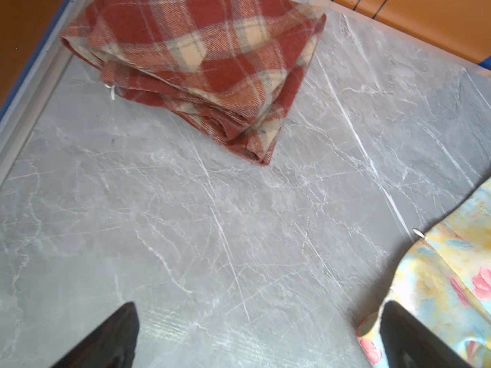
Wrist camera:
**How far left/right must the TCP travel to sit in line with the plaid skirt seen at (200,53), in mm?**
Left 66 millimetres.

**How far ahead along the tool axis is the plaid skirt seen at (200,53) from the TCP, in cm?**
25.0 centimetres.

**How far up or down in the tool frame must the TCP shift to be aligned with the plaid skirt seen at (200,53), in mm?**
Up 77 millimetres.

